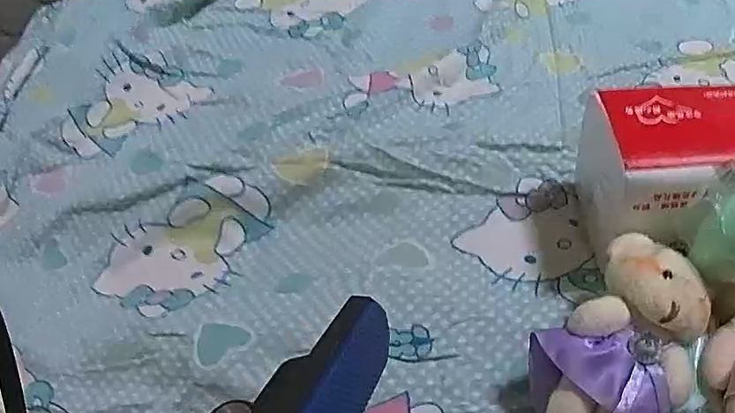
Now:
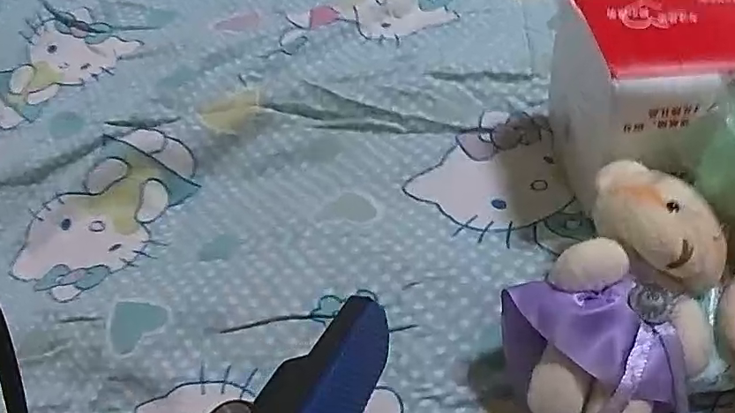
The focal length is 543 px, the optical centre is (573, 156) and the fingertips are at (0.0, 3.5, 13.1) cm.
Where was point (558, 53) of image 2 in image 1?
[584, 131]
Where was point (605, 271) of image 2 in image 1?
[611, 322]
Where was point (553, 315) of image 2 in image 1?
[569, 354]
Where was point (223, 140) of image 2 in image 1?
[296, 190]
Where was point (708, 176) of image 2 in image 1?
[699, 251]
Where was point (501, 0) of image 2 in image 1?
[539, 73]
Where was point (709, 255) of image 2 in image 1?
[694, 313]
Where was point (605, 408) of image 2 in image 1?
out of view
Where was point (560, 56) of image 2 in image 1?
[586, 136]
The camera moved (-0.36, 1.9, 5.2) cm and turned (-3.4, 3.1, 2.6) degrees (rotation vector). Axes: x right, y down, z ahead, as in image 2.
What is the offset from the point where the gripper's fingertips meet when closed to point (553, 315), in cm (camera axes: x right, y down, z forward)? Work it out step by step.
Same point in image 1: (569, 354)
Lens distortion: small
Corrected for the turn = (569, 354) rotated by (3.4, -3.1, -2.6) degrees = (548, 319)
Shift in x = 548 - 553 = -5 px, too small to triangulate
Estimated depth ≈ 16.6 cm
Right of the camera = (x - centre x) * depth / focal length = (553 - 573) * 16.6 / 543 = -0.6 cm
Down from the camera = (y - centre y) * depth / focal length = (315 - 156) * 16.6 / 543 = 4.9 cm
From the fingertips = (right, down, depth) - fingertips = (-0.6, 4.9, 16.6) - (0.0, 3.5, 13.1) = (-0.6, 1.4, 3.5) cm
If I closed now, would that point be between the fingertips? no
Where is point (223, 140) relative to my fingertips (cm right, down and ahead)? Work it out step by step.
Same point in image 1: (296, 190)
Lens distortion: too large to triangulate
Estimated depth ≈ 23.4 cm
Right of the camera ≈ -17.8 cm
Down from the camera ≈ -0.8 cm
From the fingertips = (right, down, depth) - fingertips = (-17.8, -0.8, 23.4) - (0.0, 3.5, 13.1) = (-17.8, -4.3, 10.3) cm
If I closed now, would that point be between the fingertips? no
